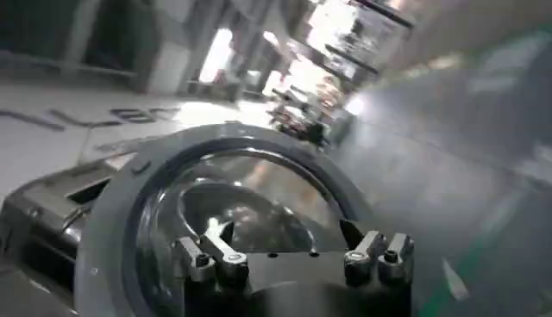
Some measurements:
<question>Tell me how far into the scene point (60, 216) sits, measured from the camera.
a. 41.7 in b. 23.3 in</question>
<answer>b.</answer>
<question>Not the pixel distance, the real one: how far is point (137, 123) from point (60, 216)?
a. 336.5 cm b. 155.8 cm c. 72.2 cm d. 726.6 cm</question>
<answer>a.</answer>
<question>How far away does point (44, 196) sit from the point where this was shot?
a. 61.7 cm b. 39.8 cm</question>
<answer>a.</answer>
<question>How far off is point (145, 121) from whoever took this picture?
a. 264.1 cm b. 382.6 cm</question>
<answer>b.</answer>
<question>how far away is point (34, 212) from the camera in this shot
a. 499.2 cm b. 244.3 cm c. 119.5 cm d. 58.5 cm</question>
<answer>d.</answer>
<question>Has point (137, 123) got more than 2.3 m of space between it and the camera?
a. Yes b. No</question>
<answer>a.</answer>
